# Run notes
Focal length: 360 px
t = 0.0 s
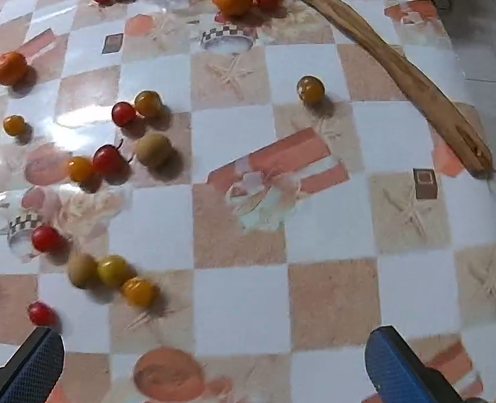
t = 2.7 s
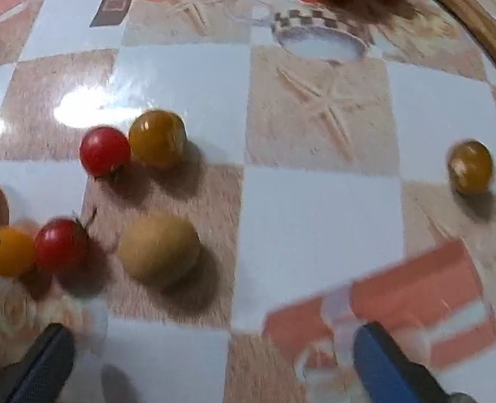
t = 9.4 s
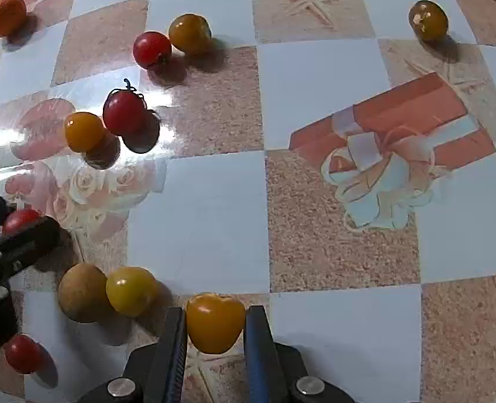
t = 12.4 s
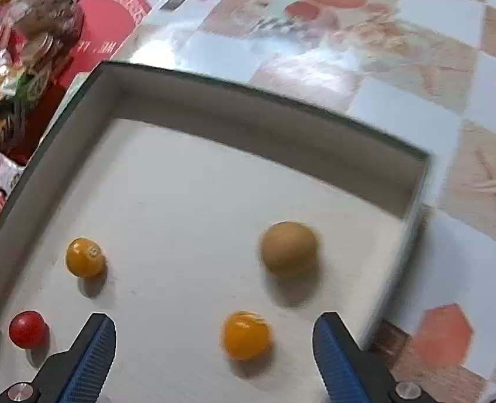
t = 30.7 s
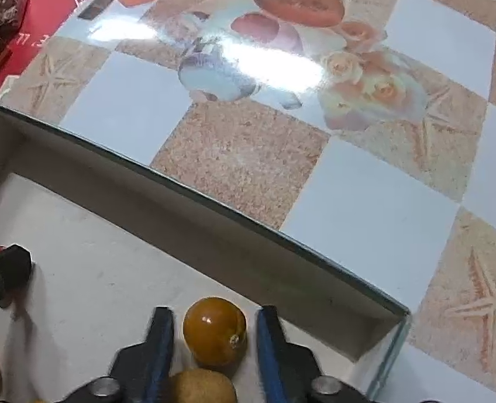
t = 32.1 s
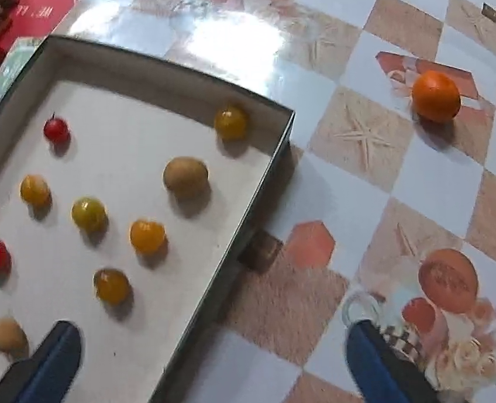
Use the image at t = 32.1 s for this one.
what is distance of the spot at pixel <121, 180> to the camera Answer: The range from the camera to the spot at pixel <121, 180> is 0.236 m.
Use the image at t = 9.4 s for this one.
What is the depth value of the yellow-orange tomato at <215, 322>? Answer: From where the picture was taken, the yellow-orange tomato at <215, 322> is about 0.112 m away.
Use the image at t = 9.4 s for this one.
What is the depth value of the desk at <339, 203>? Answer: Relative to the camera, the desk at <339, 203> sits at a depth of 0.153 m.
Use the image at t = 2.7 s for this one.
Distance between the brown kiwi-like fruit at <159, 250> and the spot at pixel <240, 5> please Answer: Measured point to point, the brown kiwi-like fruit at <159, 250> and the spot at pixel <240, 5> are 0.135 m apart.
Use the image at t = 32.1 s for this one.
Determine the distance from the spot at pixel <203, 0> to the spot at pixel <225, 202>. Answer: The spot at pixel <203, 0> and the spot at pixel <225, 202> are 0.188 m apart.
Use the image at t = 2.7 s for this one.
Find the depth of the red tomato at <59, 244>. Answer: Looking through the camera, the red tomato at <59, 244> is about 0.117 m away.
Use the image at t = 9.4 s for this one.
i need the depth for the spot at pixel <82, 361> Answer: The z-distance from the camera to the spot at pixel <82, 361> is 0.149 m.
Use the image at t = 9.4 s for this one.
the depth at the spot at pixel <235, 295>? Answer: The spot at pixel <235, 295> is at a depth of 0.149 m.
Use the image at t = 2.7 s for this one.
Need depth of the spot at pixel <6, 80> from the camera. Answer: The range from the camera to the spot at pixel <6, 80> is 0.161 m.
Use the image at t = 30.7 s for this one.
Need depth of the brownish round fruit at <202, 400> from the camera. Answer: The brownish round fruit at <202, 400> sits 0.102 m from the camera.
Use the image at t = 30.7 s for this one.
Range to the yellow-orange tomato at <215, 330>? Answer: Looking through the camera, the yellow-orange tomato at <215, 330> is about 0.107 m away.
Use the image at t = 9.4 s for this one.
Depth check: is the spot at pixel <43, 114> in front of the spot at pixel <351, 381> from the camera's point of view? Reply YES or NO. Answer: NO
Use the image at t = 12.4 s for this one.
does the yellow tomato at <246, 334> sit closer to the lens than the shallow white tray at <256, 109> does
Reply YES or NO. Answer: YES
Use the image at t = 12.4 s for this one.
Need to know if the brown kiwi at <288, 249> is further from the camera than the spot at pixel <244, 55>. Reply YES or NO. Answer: NO
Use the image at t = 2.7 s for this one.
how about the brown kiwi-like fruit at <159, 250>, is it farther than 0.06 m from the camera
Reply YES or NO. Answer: YES
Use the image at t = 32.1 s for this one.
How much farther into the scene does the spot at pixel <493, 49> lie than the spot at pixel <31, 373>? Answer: The spot at pixel <493, 49> sits deeper in the scene than the spot at pixel <31, 373>, by 0.195 m.
